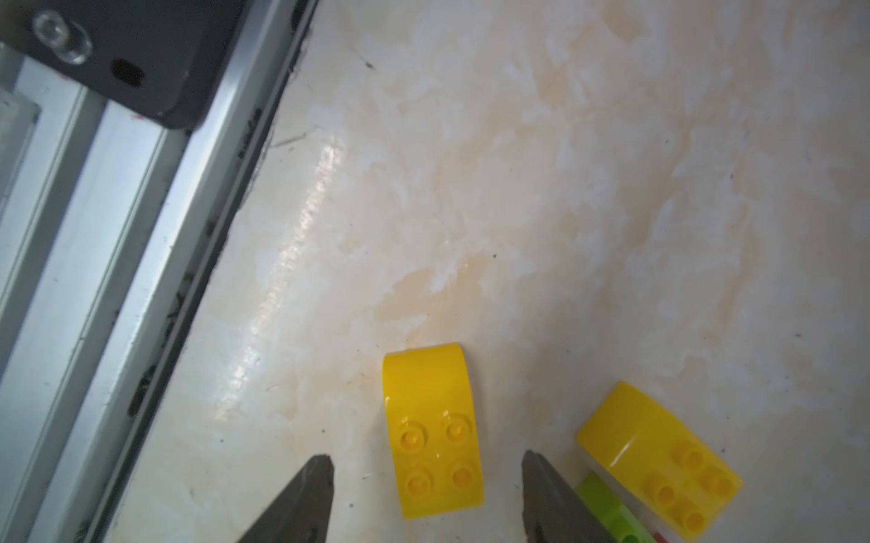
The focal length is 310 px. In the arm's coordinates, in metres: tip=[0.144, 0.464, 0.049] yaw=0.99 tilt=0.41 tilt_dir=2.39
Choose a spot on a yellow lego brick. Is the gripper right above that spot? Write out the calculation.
Yellow lego brick: pixel (433, 432)
Where the gripper would land: (429, 443)
Error right in the picture: about 0.001 m
Error up in the picture: about 0.003 m
Picture right, in the arm's axes = (cos(yaw), sin(yaw)) = (cos(0.99), sin(0.99)) = (0.549, 0.836)
Picture up, in the arm's axes = (-sin(yaw), cos(yaw)) = (-0.836, 0.549)
Move = error right * picture right + error up * picture up = 0.001 * (0.549, 0.836) + 0.003 * (-0.836, 0.549) = (-0.002, 0.002) m
New position = tip + move = (0.144, 0.464) + (-0.002, 0.002) = (0.142, 0.466) m
Length of the move = sqrt((-0.002)^2 + 0.002^2) = 0.003 m
Lined up (within 0.02 m)? 0.003 < 0.02, so yes
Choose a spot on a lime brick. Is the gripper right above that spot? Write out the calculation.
Lime brick: pixel (607, 508)
Where the gripper would land: (429, 443)
Error right in the picture: about 0.071 m
Error up in the picture: about -0.031 m
Picture right, in the arm's axes = (cos(yaw), sin(yaw)) = (cos(0.99), sin(0.99)) = (0.549, 0.836)
Picture up, in the arm's axes = (-sin(yaw), cos(yaw)) = (-0.836, 0.549)
Move = error right * picture right + error up * picture up = 0.071 * (0.549, 0.836) + (-0.031) * (-0.836, 0.549) = (0.065, 0.042) m
New position = tip + move = (0.144, 0.464) + (0.065, 0.042) = (0.209, 0.506) m
Length of the move = sqrt(0.065^2 + 0.042^2) = 0.077 m
Lined up (within 0.02 m)? 0.077 >= 0.02, so no
